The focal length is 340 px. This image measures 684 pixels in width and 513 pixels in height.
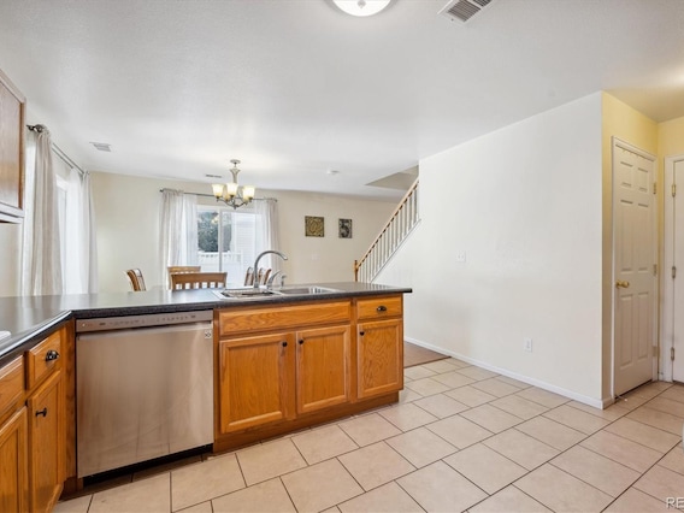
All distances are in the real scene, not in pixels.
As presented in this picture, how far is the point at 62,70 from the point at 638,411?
4.78m

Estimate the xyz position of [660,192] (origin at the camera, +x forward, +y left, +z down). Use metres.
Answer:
(3.02, -2.98, -0.60)

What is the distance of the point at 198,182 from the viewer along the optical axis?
5963 millimetres

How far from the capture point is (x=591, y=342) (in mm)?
2551

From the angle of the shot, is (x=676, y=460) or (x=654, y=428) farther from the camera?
(x=654, y=428)

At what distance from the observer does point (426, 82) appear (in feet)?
8.04

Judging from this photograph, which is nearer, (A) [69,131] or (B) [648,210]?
(B) [648,210]

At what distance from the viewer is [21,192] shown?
1943mm

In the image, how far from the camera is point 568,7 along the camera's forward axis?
167 centimetres

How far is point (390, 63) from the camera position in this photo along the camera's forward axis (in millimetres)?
2220

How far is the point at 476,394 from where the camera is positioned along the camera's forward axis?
2.82 m

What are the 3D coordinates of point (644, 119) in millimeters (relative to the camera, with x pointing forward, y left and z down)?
(2889, -2707, -1221)

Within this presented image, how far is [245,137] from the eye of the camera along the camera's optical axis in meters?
3.69

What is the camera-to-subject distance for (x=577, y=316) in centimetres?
265

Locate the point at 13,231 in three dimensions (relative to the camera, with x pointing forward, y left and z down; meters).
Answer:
(2.83, 2.60, -0.20)

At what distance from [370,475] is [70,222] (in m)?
4.69

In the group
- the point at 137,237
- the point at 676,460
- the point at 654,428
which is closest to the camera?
the point at 676,460

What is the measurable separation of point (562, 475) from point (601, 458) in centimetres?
35

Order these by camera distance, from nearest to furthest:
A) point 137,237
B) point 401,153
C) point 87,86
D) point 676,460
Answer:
point 676,460 < point 87,86 < point 401,153 < point 137,237

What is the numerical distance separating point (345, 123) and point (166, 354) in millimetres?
2469

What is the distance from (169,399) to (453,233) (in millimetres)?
3141

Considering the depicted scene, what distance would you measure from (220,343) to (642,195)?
3.61 metres

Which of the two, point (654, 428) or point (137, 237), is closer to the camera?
point (654, 428)
